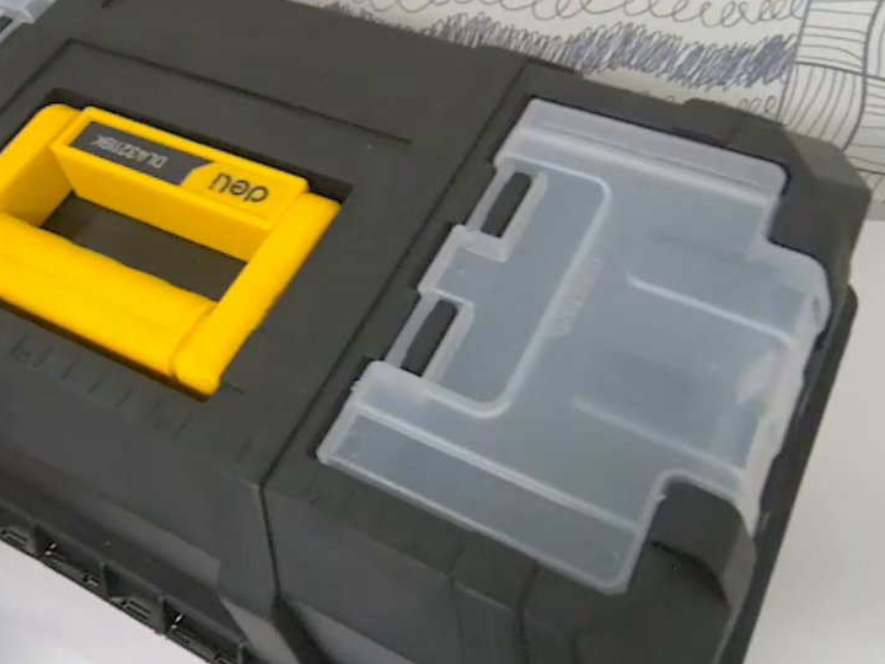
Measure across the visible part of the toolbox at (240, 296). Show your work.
Real size ≈ 20.5 cm
Edges: (138, 618), (332, 11)
Size in pixels = √((332 − 138)² + (618 − 11)²) = 637 px
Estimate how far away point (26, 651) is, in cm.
39.5
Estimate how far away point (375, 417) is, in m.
0.209
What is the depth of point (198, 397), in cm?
22.9
